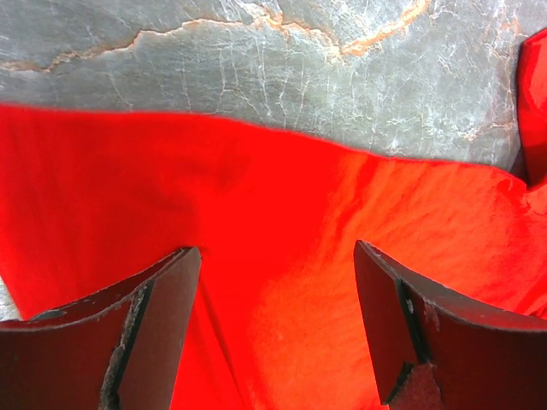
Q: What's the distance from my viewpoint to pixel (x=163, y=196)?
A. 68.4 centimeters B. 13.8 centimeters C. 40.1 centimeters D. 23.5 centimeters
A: B
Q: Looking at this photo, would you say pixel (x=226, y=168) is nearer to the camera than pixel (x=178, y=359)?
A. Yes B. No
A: B
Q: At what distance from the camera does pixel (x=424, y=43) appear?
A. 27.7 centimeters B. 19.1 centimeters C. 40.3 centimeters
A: B
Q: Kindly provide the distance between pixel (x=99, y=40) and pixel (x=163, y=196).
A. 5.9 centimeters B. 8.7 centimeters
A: A
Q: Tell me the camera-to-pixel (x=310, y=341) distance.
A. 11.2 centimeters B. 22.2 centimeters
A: B
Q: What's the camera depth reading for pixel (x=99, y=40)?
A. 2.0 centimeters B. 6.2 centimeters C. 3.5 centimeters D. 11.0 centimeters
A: D
